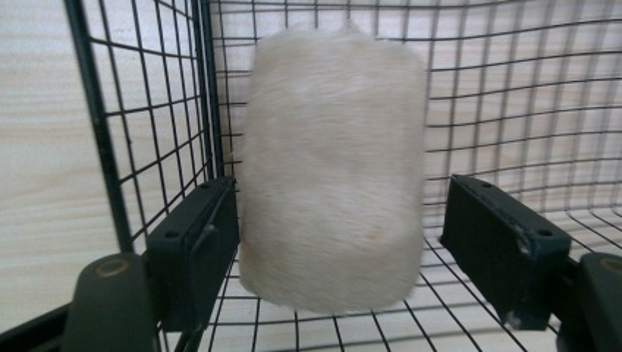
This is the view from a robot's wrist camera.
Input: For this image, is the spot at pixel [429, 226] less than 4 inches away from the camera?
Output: no
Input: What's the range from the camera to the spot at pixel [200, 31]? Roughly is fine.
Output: 13 centimetres
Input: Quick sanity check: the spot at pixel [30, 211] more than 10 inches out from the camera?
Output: no
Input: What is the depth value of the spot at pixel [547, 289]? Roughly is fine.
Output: 7 centimetres
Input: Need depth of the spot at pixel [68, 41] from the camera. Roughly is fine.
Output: 13 centimetres
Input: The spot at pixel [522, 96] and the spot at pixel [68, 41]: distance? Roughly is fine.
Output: 20 centimetres
